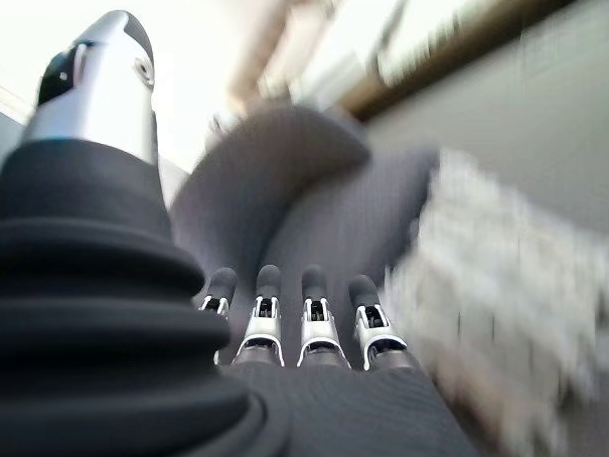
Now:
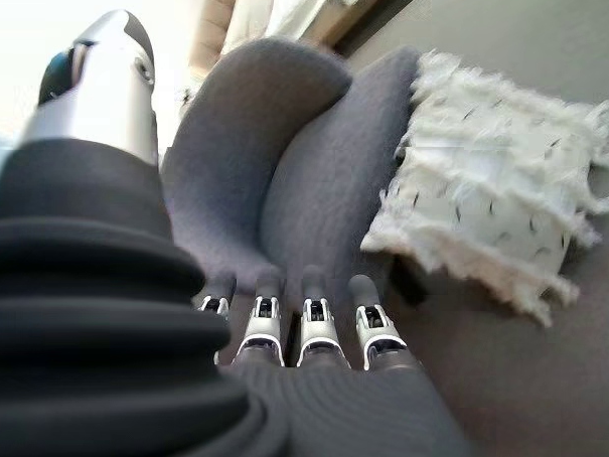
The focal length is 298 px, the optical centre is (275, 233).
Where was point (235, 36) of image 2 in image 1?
[273, 80]
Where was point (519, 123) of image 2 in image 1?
[530, 241]
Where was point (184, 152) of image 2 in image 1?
[201, 182]
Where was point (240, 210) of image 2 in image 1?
[241, 248]
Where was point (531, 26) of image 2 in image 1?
[553, 140]
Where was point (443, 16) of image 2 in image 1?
[470, 110]
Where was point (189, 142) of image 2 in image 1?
[209, 173]
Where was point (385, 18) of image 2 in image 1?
[415, 97]
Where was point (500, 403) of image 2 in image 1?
out of view
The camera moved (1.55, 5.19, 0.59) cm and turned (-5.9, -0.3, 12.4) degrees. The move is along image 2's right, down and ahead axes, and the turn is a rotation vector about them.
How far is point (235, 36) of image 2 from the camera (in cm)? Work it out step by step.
In image 1: (273, 80)
Lens distortion: small
Corrected for the turn = (273, 80) rotated by (5.9, 0.3, -12.4) degrees = (236, 43)
Shift in y = 43 − 36 = 7 px, too small to triangulate
Depth ≈ 224.3 cm
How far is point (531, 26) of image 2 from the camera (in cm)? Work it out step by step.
In image 1: (553, 140)
Lens distortion: too large to triangulate
Depth ≈ 79.5 cm
